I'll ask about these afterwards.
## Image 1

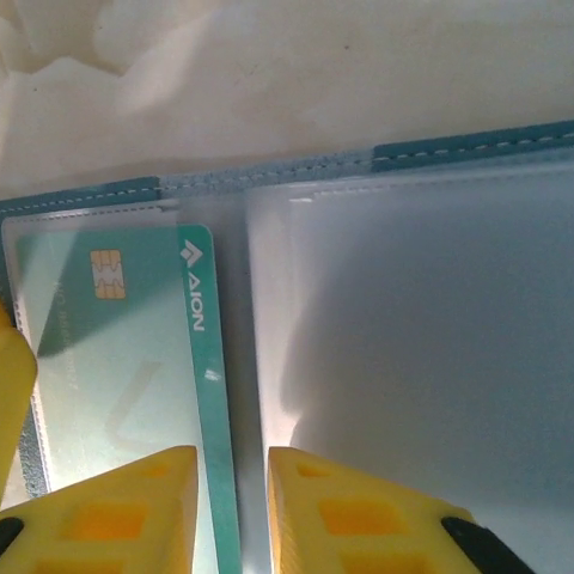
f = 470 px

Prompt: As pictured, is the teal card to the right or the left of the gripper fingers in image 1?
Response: left

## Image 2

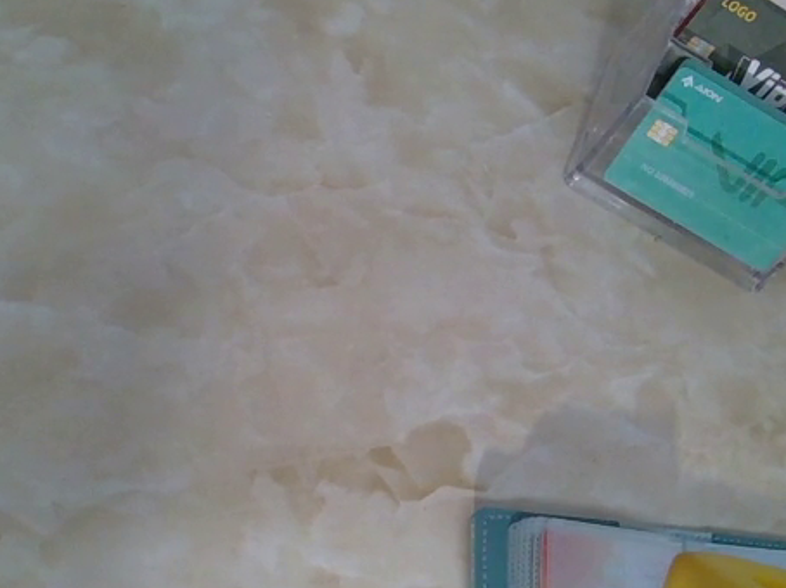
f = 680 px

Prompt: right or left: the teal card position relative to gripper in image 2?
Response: right

